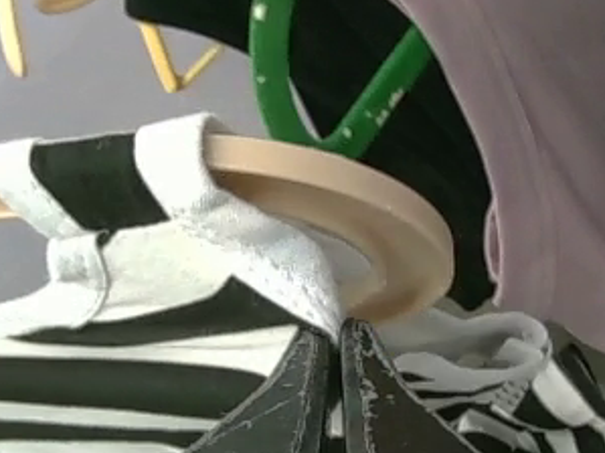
How far from the camera would you say point [316, 320] is? (in centimeters)
The camera is separated from point [316, 320] by 15.2 centimeters.
From the camera, how far is point [302, 77]? (in centimeters)
From the viewpoint of this photo, point [302, 77] is 38.5 centimeters away.
How far apart, point to point, are point [527, 176] and the strap at [170, 245]? (in centimeters)
A string stretched from point [527, 176] to the strap at [170, 245] would measure 17.6 centimeters.
I want the depth gap: how far behind point [527, 176] is point [29, 89]? (in centimeters)
Point [29, 89] sits deeper in the scene than point [527, 176], by 50.2 centimeters.
How far is the strap at [170, 245] from where the picture was taken? (in centimeters)
In this image, the depth of the strap at [170, 245] is roughly 16.7 centimeters.
How far apart, point to point, are point [553, 45] and point [316, 320]? (in centimeters)
The Euclidean distance from point [553, 45] to point [316, 320] measures 18.9 centimeters.
